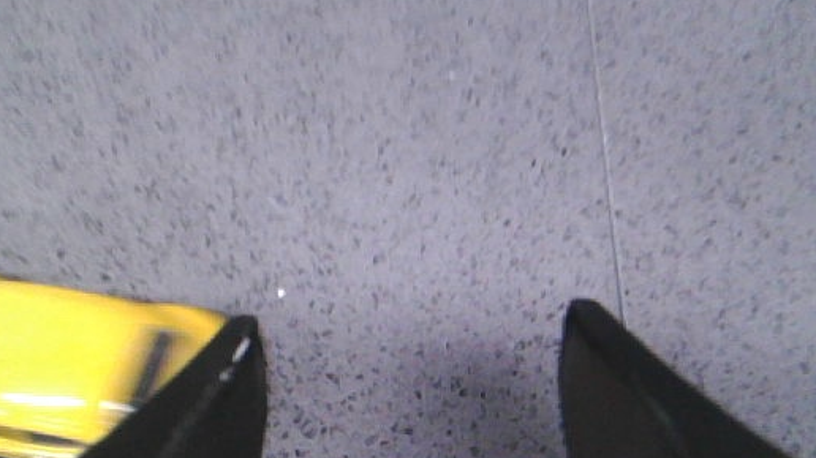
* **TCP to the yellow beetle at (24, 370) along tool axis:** 7 centimetres
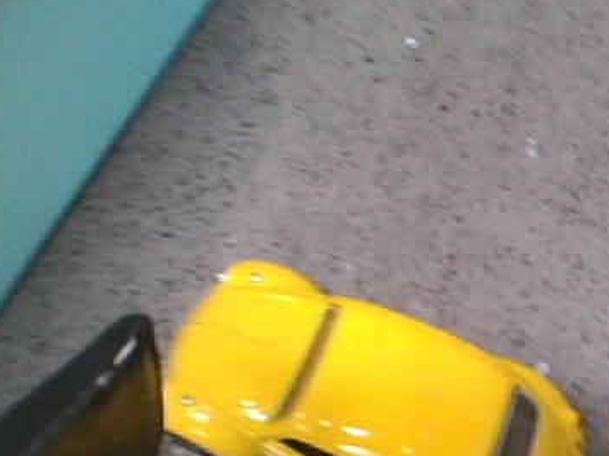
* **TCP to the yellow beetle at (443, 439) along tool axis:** 5 centimetres
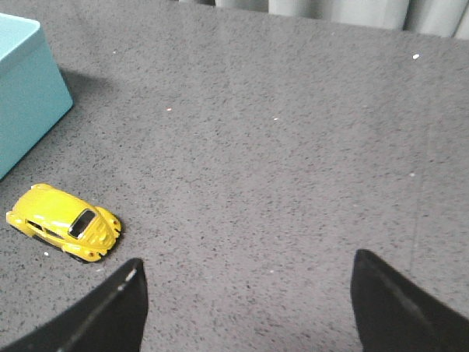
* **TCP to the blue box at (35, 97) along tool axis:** 30 centimetres
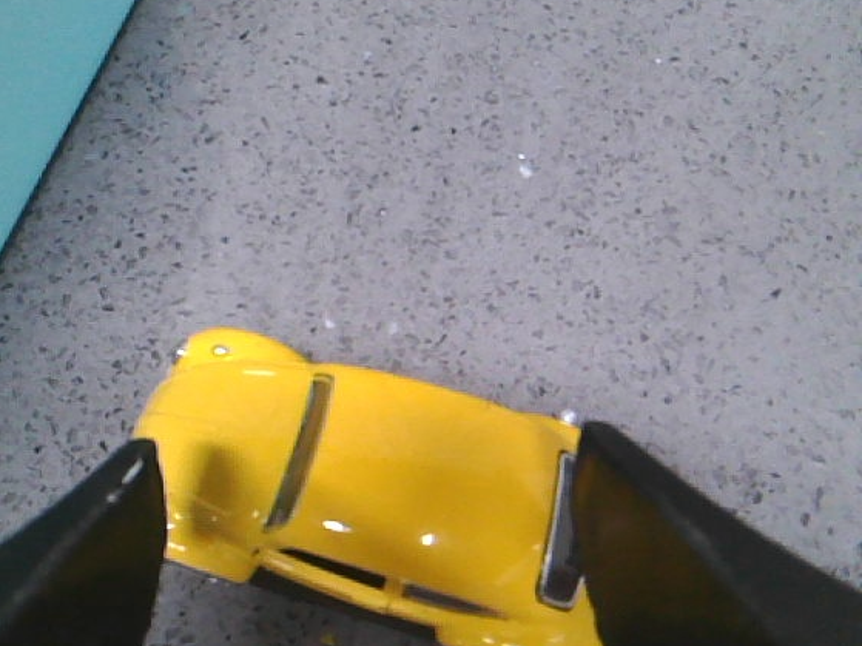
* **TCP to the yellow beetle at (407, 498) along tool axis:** 1 centimetre
